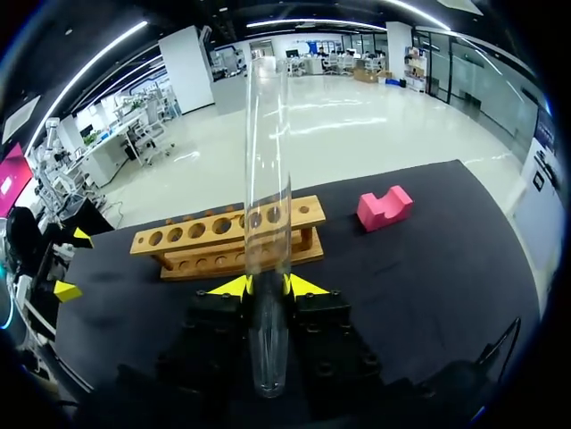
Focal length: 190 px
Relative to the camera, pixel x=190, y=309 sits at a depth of 2.7 inches.
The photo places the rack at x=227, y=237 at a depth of 7.1 inches.
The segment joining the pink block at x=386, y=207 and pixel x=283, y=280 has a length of 8.9 inches.
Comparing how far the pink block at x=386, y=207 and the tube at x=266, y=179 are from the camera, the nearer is the tube.
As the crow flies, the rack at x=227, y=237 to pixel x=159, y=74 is 247.1 inches.
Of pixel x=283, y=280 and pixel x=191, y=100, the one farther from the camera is pixel x=191, y=100.
